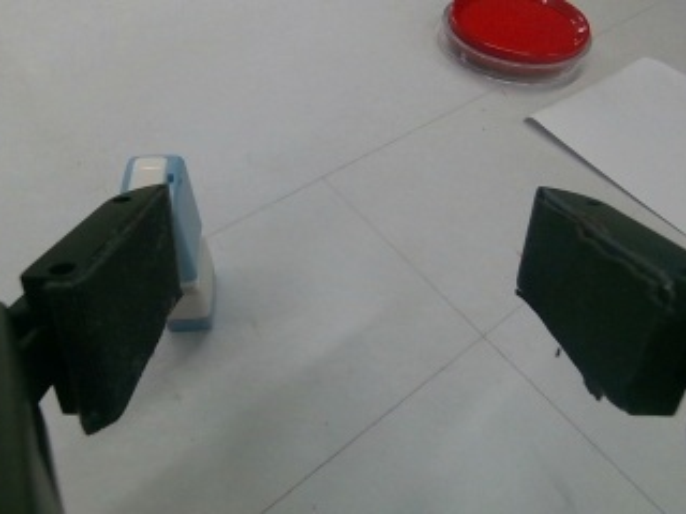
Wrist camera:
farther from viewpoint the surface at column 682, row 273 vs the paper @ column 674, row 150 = The paper @ column 674, row 150
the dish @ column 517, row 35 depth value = 10 inches
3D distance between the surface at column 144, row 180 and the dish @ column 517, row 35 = 9 inches
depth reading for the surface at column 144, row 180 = 4 inches
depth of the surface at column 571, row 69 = 10 inches
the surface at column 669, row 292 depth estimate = 3 inches
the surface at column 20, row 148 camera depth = 8 inches
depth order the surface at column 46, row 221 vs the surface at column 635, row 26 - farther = The surface at column 635, row 26
